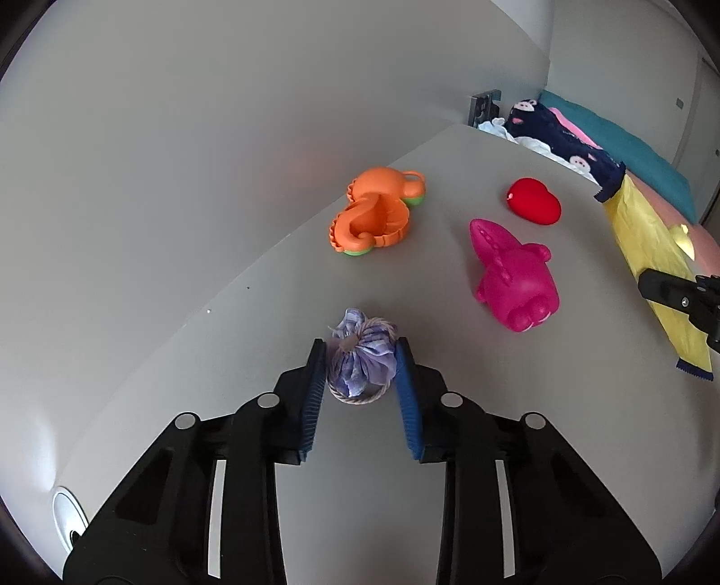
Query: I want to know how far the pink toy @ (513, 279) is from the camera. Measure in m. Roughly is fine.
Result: approximately 0.11 m
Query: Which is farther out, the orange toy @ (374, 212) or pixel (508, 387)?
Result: the orange toy @ (374, 212)
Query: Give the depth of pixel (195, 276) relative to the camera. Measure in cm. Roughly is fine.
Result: approximately 14 cm
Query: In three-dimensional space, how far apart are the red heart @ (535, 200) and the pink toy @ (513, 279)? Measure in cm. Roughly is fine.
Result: approximately 11 cm
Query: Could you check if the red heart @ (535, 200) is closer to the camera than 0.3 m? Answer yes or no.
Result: yes
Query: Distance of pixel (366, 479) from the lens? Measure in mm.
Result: approximately 95 mm
